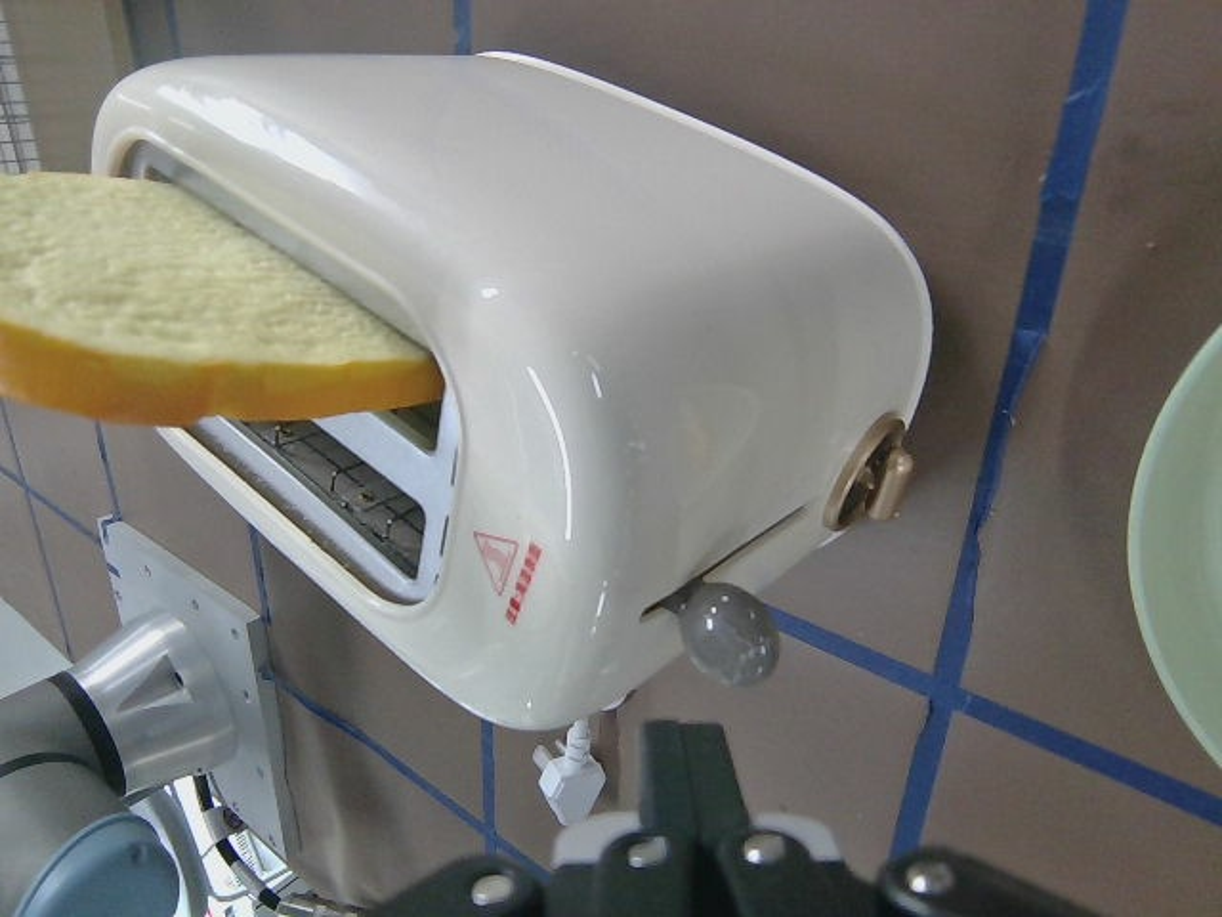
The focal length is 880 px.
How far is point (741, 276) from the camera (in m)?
0.206
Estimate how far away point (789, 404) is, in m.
0.210
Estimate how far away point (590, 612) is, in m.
0.187
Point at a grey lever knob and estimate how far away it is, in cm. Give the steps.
Pixel: (728, 629)
Endpoints: (709, 584), (750, 685)
Size in the image = √((750 - 709)² + (685 - 584)²) = 109 px
Actual size ≈ 2.3 cm
Distance = focal length · actual size / size in the image = 880 · 2.3 / 109 = 18.6 cm
